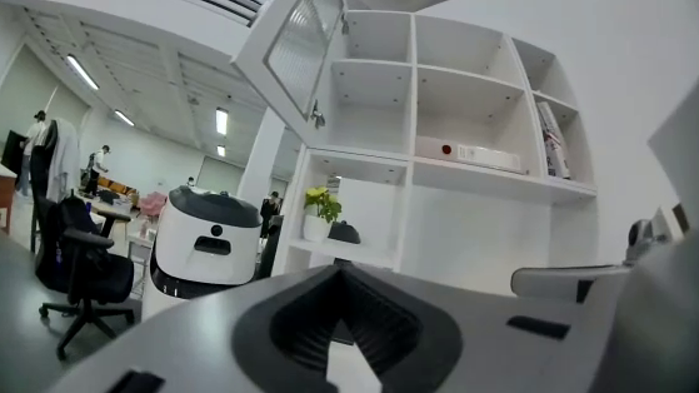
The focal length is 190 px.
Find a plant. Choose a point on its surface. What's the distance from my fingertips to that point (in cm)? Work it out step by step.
Where the fingertips would meet: at (351, 261), depth ≈ 11.0 cm
Plant: at (329, 209), depth ≈ 50.8 cm
Ahead = object depth - fingertip depth = 50.8 - 11.0 = 39.8 cm
Right of the fingertips ≈ -3.3 cm
Down from the fingertips ≈ 4.2 cm
Total distance = √(ahead² + right² + down²) = √(39.8² + (-3.3)² + 4.2²) = 40.2 cm
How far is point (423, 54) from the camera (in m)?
0.755
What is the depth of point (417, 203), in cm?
121.8
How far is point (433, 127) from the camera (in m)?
0.712
